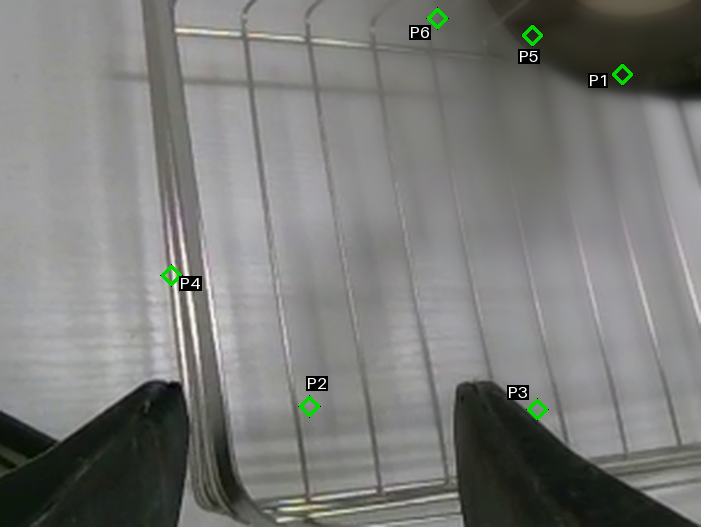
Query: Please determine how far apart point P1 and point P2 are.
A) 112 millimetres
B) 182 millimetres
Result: B)
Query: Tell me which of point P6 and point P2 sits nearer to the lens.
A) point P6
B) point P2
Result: B)
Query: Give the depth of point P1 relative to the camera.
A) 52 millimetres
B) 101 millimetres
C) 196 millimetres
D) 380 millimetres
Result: D)
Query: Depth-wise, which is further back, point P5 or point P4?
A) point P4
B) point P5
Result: B)
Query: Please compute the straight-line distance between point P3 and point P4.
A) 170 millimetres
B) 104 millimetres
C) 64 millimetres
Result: A)
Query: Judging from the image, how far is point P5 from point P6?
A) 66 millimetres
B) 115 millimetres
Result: A)
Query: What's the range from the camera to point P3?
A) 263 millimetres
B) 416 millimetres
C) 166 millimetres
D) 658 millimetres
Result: B)
